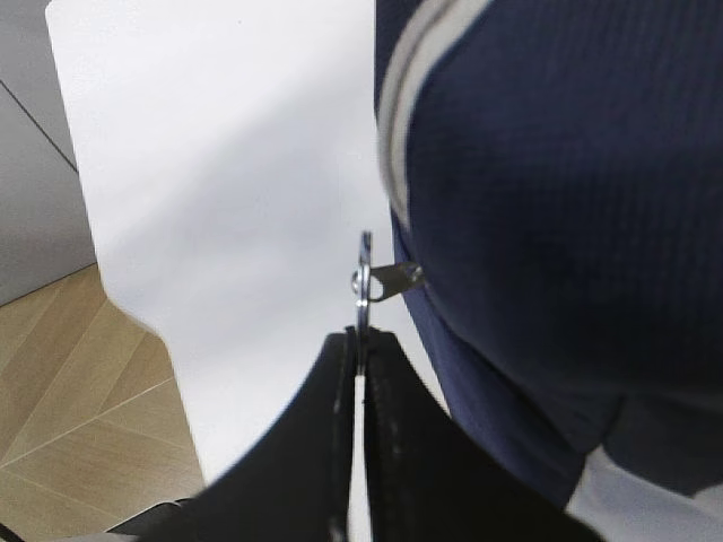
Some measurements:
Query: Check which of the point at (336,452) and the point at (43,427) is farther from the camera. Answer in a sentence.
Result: Comparing the point at (43,427) and the point at (336,452), the more distant object is the point at (43,427).
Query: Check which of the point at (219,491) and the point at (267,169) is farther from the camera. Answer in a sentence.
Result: Comparing the point at (267,169) and the point at (219,491), the more distant object is the point at (267,169).
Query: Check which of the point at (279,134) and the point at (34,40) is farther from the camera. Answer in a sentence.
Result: Comparing the point at (34,40) and the point at (279,134), the more distant object is the point at (34,40).
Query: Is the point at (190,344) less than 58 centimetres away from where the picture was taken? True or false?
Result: true
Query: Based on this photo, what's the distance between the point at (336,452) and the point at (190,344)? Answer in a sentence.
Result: The real-world distance between the point at (336,452) and the point at (190,344) is approximately 23.3 centimetres.
